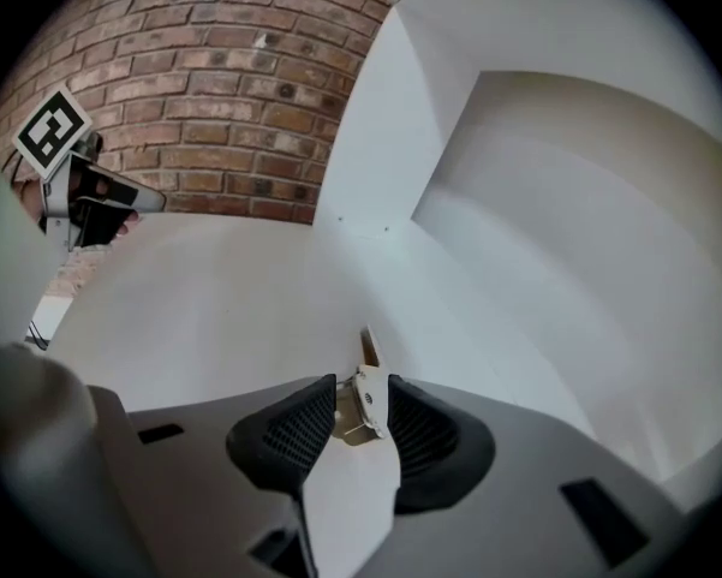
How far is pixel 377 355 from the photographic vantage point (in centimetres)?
18.1

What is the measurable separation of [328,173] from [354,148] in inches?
2.74

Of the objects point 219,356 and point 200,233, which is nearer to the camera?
point 219,356

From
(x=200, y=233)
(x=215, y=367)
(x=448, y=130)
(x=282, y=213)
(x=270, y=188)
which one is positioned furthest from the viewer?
(x=282, y=213)

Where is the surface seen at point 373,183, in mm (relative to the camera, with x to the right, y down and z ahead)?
(25, -224, 350)

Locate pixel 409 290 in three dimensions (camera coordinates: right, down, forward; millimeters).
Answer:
(91, 2, 335)

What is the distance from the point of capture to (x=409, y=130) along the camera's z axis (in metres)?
0.288

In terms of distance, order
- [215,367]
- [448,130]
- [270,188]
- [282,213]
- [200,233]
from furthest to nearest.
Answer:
[282,213], [270,188], [448,130], [200,233], [215,367]

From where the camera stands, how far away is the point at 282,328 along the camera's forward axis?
0.184 meters

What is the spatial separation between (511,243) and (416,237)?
21.0 centimetres

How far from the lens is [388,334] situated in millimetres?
233

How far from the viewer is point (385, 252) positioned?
417 millimetres

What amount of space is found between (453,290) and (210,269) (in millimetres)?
397

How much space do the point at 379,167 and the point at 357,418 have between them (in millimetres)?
410

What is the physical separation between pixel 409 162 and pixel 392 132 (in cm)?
7.6

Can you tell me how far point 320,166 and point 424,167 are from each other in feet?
0.848

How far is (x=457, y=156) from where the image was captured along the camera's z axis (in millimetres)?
387

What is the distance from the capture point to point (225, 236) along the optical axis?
26.1cm

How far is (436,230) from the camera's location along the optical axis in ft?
1.513

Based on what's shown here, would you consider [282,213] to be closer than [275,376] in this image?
No

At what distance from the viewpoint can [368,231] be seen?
1.422ft

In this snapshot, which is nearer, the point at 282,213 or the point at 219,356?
the point at 219,356

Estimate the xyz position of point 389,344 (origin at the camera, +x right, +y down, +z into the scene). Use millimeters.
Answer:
(36, 70, 221)
